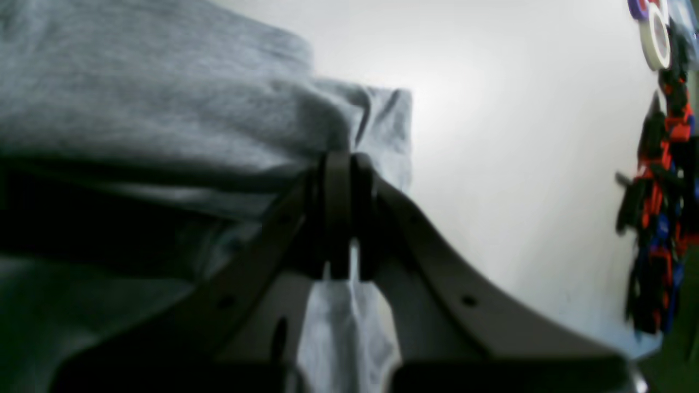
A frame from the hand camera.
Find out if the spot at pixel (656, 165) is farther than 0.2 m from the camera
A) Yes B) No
A
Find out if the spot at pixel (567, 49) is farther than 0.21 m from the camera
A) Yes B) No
A
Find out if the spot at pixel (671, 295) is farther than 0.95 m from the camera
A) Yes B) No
B
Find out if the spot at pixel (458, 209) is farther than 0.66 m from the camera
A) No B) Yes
A
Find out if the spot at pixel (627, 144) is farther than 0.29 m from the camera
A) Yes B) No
A
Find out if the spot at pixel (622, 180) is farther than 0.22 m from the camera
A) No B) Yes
B
